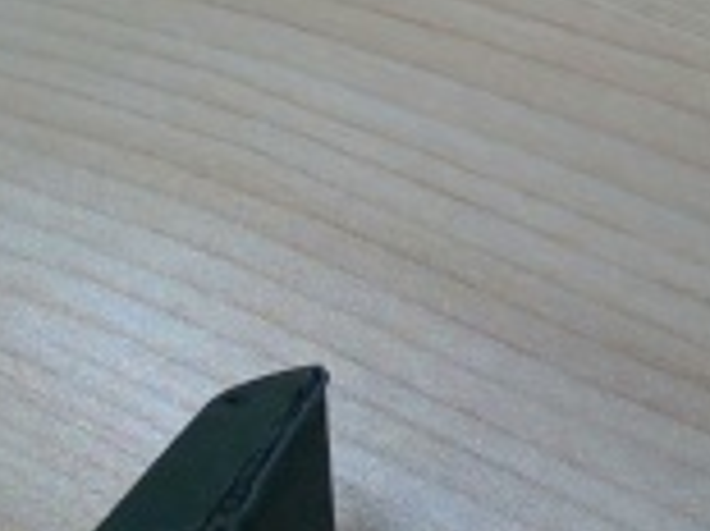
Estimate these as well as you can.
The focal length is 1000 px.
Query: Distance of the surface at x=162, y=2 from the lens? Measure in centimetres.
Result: Somewhere near 16.5 cm.
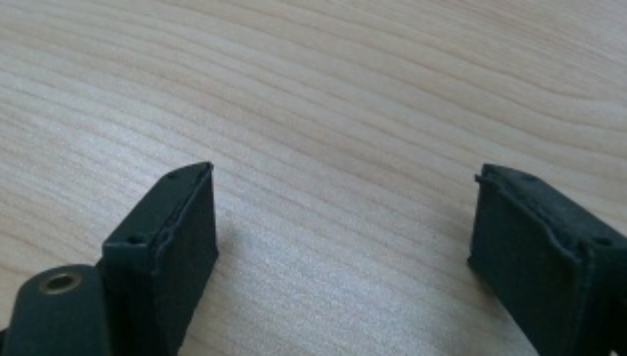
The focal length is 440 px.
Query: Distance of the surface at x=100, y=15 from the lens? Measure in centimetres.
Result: Somewhere near 14.6 cm.
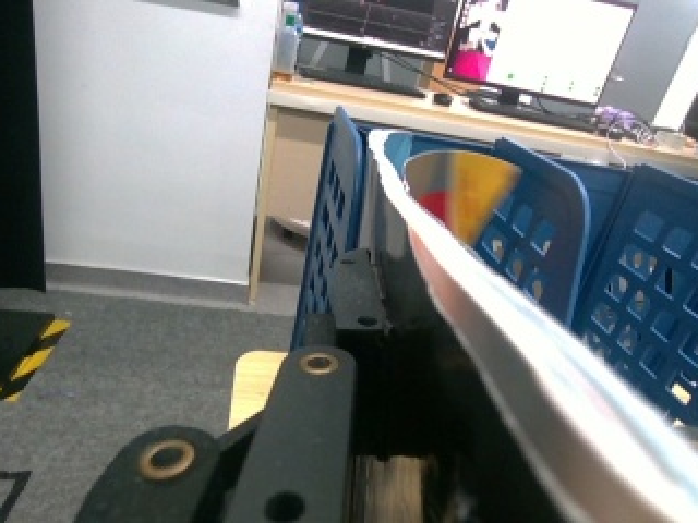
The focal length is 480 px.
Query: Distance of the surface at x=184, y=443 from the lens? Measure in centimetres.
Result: Somewhere near 6.0 cm.
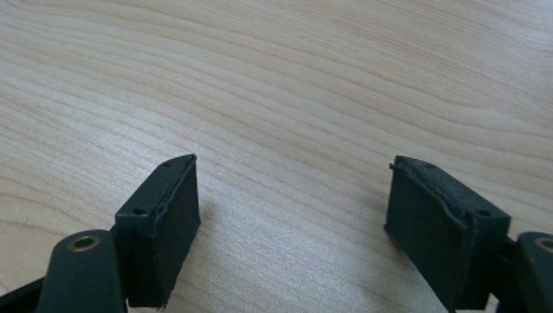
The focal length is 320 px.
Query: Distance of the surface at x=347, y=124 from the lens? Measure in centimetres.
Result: Somewhere near 12.7 cm.
